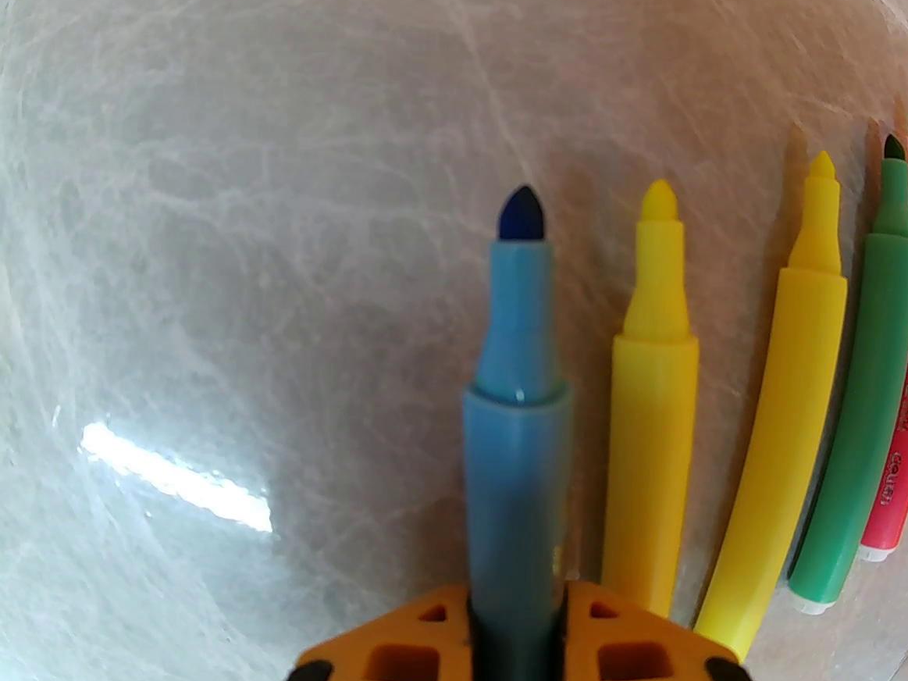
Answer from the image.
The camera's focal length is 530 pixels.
Q1. Fingertips: closer than 7cm to the green pen at 883,335?
A1. no

Q2. How far to the side of the end effector does the yellow pen at 806,326 lie? In cm, please.
A2. 5.5cm to the right

Q3. how far forward along the gripper's axis is the yellow pen at 806,326 relative to the finger tips
In cm, please.
A3. 2.1cm

Q4. Looking through the gripper camera, what's the vertical distance between the gripper's aim line and the yellow pen at 806,326? In cm, please.
A4. 4.5cm up

